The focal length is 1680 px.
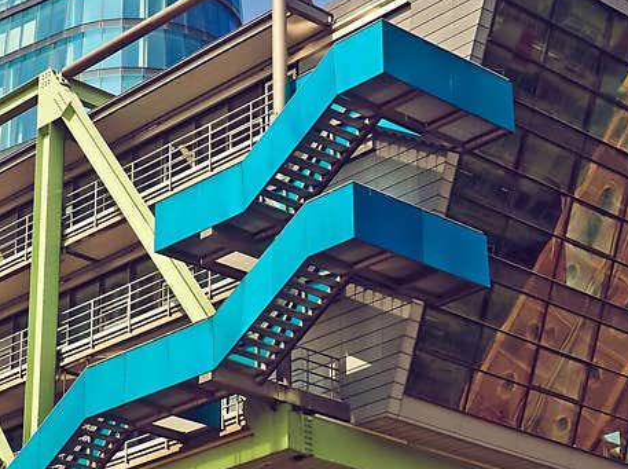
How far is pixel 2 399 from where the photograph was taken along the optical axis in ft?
157

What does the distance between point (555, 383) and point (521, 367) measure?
1250 mm

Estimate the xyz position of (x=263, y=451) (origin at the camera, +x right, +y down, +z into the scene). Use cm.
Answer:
(-112, 480, 3700)

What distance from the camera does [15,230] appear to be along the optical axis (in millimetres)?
50350

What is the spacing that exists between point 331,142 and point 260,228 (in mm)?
2587

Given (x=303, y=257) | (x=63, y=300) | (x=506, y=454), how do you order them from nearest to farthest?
1. (x=303, y=257)
2. (x=506, y=454)
3. (x=63, y=300)

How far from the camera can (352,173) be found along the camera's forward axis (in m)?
40.9

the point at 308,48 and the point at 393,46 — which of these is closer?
the point at 393,46

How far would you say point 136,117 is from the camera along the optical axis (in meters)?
46.3

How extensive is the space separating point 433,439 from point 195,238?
7.37m

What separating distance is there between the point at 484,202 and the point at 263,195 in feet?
20.3

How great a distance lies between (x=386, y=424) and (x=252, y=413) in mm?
3268

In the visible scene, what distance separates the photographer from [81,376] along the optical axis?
38.0 metres

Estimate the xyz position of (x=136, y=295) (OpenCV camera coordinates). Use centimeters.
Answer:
(-481, 164, 4549)

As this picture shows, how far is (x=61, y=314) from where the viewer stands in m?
48.3

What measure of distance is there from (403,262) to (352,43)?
4738mm

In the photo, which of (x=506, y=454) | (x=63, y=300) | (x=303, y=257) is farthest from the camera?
(x=63, y=300)

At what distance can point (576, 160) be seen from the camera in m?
42.1

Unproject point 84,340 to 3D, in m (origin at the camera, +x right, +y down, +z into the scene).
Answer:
(-6.24, 2.87, 45.50)

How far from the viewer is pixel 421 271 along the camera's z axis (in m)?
36.3

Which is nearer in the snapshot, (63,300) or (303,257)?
(303,257)

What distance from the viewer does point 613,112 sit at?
42581mm
